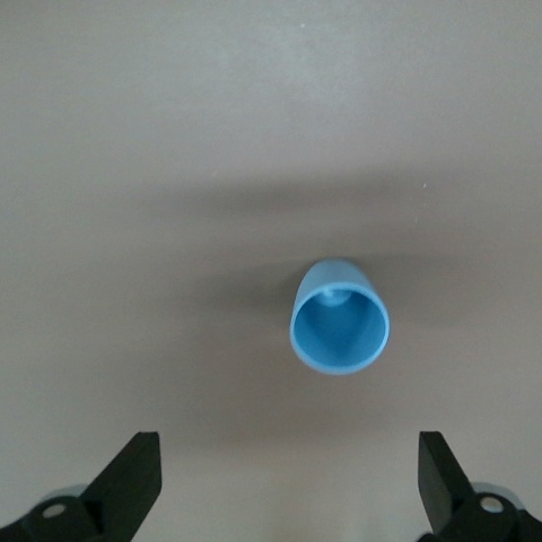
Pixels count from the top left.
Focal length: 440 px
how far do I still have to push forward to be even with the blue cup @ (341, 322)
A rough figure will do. 27 cm.
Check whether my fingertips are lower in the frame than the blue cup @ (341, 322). Yes.
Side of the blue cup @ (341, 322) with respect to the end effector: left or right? Right.
